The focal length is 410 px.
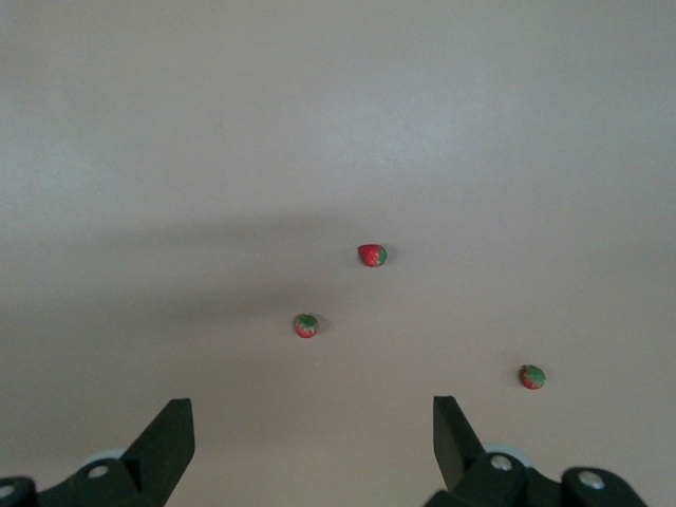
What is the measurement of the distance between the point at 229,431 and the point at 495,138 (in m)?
0.574

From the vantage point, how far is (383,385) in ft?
2.014

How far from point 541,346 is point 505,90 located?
36.7cm

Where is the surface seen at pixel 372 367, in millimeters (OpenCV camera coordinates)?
(47, 166, 608)

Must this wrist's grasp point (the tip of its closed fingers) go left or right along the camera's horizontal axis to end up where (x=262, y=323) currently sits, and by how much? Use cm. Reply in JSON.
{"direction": "left", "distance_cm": 10.2}

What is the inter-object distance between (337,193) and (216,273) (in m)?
0.204

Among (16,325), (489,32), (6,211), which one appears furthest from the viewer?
(16,325)

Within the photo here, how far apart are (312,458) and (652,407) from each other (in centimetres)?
53.1

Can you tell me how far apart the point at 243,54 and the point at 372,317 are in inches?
15.37

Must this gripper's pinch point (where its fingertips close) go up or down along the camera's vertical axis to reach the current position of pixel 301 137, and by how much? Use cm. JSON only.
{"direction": "up", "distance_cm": 21.4}

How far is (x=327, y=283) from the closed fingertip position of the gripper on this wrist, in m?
0.417

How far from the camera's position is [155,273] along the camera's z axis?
57.3 cm

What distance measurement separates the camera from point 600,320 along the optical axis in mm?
592

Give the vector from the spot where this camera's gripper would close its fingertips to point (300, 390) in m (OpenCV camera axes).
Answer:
(-0.050, 0.144, 0.451)

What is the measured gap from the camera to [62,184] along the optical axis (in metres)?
0.545

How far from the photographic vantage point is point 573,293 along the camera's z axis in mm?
583

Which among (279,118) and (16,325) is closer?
(279,118)

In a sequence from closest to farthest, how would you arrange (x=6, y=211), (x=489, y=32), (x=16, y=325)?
(x=489, y=32), (x=6, y=211), (x=16, y=325)

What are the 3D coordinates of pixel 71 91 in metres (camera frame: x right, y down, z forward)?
(-0.347, -0.211, 0.521)

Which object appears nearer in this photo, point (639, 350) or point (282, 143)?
point (282, 143)

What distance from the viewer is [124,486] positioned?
3.87 inches

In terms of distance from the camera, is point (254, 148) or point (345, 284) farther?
point (345, 284)

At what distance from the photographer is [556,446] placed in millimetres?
637

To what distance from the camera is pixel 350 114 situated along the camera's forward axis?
53.0cm

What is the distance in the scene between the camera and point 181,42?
20.05 inches

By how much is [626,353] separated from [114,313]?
29.70 inches

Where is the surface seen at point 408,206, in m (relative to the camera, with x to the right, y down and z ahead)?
(0.092, -0.066, 0.558)
